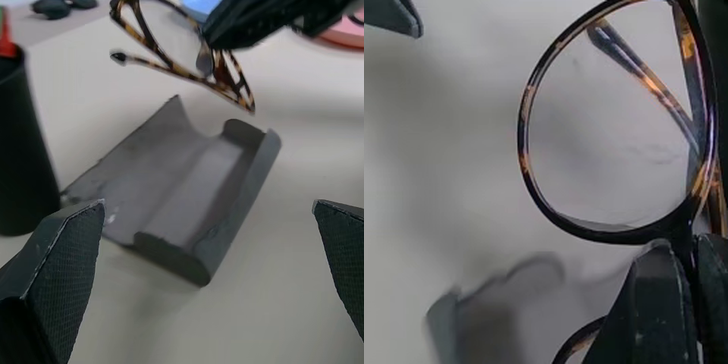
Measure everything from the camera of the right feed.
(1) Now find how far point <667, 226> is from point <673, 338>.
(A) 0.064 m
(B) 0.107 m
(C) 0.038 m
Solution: C
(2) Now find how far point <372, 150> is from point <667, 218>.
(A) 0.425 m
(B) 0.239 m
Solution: B
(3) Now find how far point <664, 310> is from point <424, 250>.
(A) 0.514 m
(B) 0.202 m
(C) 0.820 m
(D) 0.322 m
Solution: B
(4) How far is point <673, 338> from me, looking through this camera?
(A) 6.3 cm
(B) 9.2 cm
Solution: A
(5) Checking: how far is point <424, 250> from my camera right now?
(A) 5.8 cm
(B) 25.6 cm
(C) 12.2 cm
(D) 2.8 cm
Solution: B
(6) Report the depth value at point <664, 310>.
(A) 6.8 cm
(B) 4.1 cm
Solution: A
